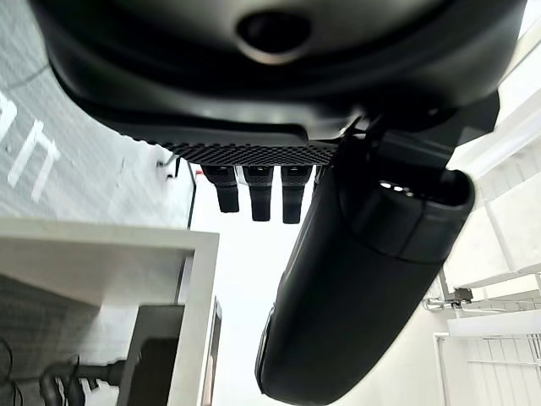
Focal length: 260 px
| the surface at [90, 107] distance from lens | 2.5 in |
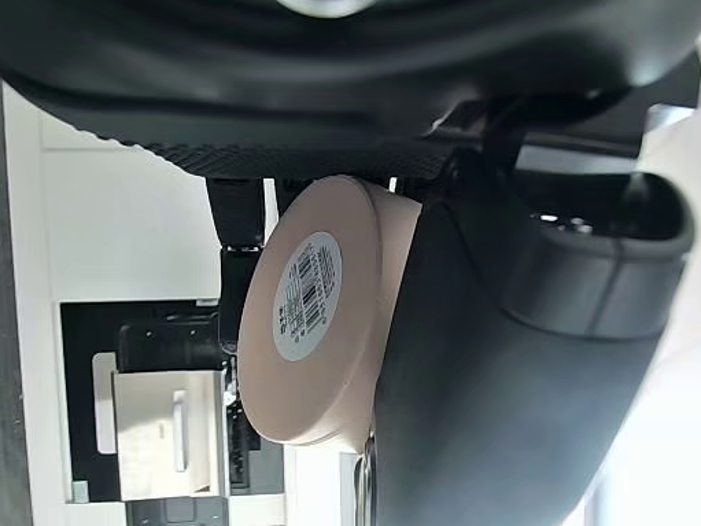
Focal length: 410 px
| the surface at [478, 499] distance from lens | 2.8 in |
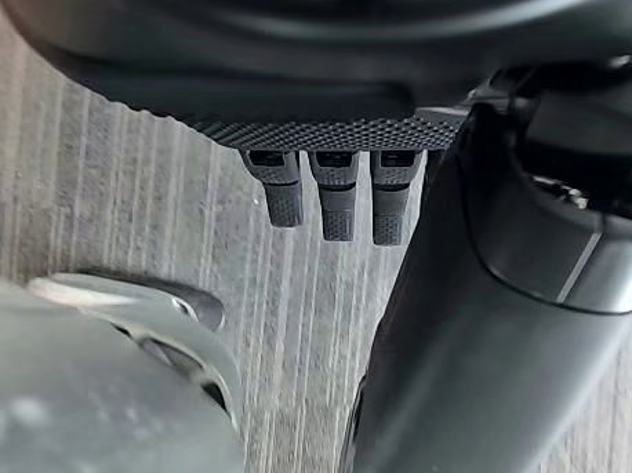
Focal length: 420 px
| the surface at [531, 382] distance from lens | 2.7 in |
